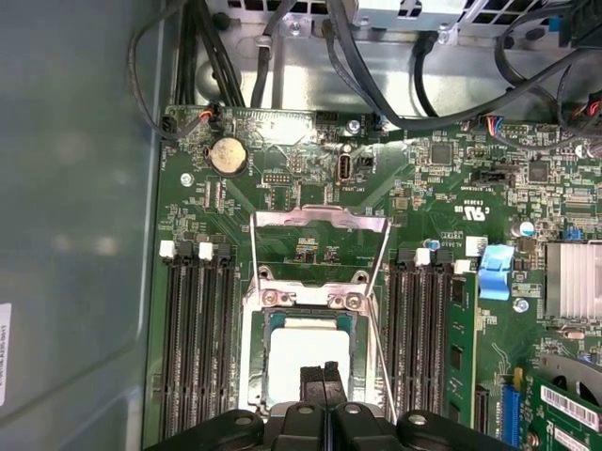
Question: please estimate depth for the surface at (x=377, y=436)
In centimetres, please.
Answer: The surface at (x=377, y=436) sits about 9.1 centimetres away.

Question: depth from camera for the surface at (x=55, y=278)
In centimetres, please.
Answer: Maybe 12.9 centimetres.

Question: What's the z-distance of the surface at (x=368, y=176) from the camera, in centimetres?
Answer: It's 21.5 centimetres away.

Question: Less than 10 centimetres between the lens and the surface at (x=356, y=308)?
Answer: no

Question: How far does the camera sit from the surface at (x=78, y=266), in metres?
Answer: Approximately 0.143 metres.

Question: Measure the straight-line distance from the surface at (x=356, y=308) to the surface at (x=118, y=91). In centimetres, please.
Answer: Around 15.9 centimetres, point to point.

